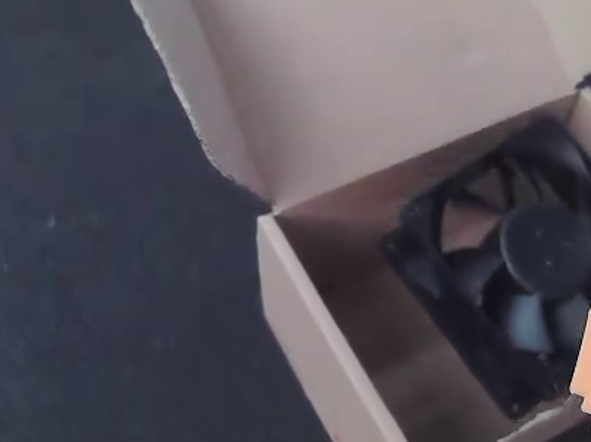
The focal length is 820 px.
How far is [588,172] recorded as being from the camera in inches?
13.35

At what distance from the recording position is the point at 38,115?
0.468 m

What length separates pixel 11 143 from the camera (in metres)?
0.456

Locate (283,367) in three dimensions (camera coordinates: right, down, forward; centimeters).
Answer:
(-0.6, 7.0, 38.4)

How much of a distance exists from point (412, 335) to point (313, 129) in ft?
0.397

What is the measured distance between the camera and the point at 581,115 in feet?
1.238

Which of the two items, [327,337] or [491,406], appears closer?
[327,337]

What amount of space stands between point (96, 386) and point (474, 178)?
202 millimetres

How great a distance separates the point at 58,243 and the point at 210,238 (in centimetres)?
8.3

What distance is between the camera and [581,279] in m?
0.302

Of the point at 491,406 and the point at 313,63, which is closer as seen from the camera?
the point at 313,63

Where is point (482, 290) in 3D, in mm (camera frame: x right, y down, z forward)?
(73, 27, 308)

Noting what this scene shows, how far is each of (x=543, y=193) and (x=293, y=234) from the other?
114 mm

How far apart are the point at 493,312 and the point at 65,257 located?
0.739 ft

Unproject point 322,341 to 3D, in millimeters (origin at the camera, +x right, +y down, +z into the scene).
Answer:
(10, 46, 307)

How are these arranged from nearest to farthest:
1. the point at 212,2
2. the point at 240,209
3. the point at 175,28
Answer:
the point at 175,28 → the point at 212,2 → the point at 240,209

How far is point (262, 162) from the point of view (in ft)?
1.069

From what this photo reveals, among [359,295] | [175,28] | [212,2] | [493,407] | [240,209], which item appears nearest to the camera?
[175,28]

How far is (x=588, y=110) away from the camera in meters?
0.371

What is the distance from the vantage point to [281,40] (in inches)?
13.25

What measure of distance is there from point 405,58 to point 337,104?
4.0 centimetres

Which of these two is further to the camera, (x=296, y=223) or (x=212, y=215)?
(x=212, y=215)

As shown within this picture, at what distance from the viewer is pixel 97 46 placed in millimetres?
502
